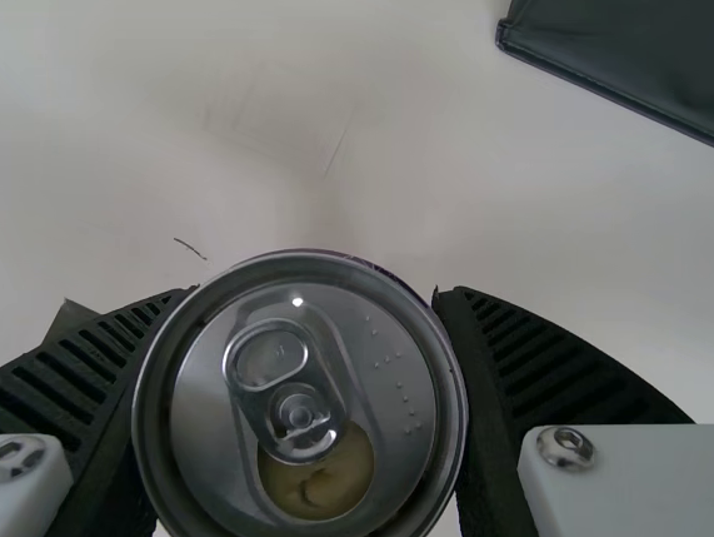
Q1. Of point <35, 511> and point <400, 70>, which has the smaller depth?
A1. point <35, 511>

Q2. From this vantage point, how far off is point <697, 14> (centimetres)? Number only.
A2. 22.7

Q3. ok so point <698, 182> and point <181, 516>, which one is further away from the camera in this shot
A3. point <698, 182>

Q4. Camera-to-point <131, 31> range (centimetres)? Number only.
A4. 29.2

